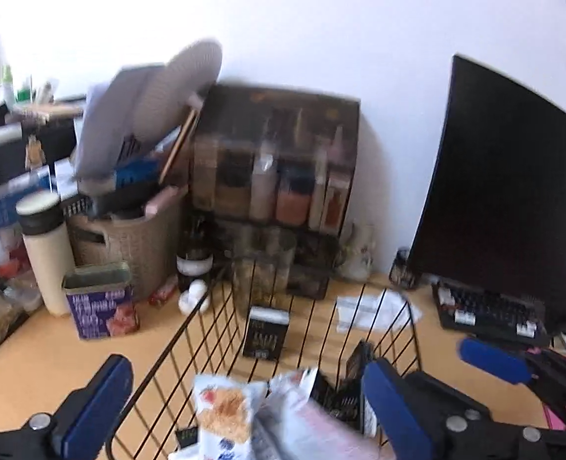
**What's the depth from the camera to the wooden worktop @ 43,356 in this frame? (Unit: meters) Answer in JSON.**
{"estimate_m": 0.288}

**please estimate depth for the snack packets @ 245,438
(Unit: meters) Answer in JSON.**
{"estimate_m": 0.181}

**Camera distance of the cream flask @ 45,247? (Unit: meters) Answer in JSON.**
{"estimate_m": 0.311}

